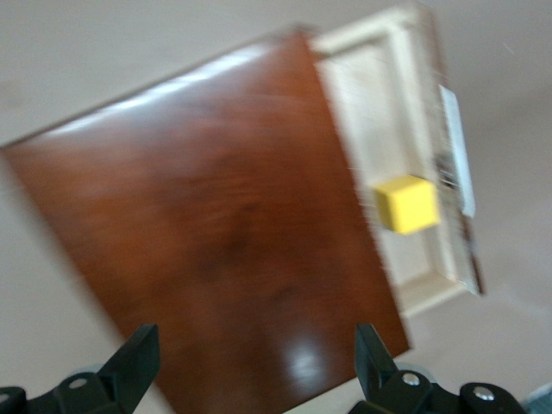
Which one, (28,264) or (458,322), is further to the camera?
(458,322)

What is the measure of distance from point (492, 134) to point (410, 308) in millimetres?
328

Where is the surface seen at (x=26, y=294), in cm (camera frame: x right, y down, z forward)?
(-36.3, 12.0, 47.6)

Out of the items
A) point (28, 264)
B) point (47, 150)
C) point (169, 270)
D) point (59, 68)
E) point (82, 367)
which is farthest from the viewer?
point (82, 367)

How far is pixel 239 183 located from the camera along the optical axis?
10.97 inches

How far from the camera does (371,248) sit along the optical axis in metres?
0.32

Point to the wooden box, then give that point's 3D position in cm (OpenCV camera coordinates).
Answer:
(208, 234), at (-6.0, 2.0, 28.5)

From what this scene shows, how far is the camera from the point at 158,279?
0.29 meters

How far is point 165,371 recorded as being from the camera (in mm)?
314

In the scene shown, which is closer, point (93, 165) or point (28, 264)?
point (93, 165)

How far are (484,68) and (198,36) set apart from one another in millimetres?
429

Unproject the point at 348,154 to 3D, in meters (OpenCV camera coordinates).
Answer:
(0.060, -0.049, 0.291)

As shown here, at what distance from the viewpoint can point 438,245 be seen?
1.921 feet

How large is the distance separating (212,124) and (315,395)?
296 mm

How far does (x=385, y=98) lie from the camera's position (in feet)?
1.63

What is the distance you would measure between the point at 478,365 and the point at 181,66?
78.4 cm

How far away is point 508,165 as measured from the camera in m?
0.57

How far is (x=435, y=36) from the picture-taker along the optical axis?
48.4 centimetres
